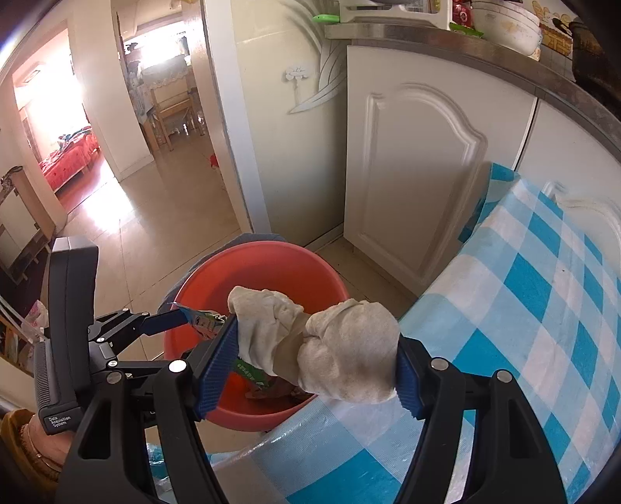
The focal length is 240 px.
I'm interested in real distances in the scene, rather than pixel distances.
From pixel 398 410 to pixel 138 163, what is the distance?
2.577m

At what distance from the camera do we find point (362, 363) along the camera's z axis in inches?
3.62

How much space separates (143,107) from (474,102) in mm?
2524

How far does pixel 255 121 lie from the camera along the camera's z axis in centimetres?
47.9

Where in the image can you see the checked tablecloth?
(543,302)

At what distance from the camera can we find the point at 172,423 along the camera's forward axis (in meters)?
0.045

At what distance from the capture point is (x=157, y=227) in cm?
115.8

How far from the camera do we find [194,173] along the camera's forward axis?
1.512 metres

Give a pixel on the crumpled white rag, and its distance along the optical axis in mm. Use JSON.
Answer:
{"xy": [329, 341], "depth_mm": 101}

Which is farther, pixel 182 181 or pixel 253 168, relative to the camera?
pixel 182 181

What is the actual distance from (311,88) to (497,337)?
0.629m

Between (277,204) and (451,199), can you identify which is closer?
(451,199)

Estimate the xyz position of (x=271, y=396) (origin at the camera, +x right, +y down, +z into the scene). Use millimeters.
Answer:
(-68, 234, 346)

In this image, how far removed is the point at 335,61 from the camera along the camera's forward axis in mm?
458

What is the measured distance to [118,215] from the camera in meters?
1.306

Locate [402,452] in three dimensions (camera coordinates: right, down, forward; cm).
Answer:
(5.2, 11.2, 9.5)

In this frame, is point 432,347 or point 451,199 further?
point 451,199

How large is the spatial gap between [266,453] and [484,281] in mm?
201

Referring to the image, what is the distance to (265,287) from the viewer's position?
36.8 centimetres
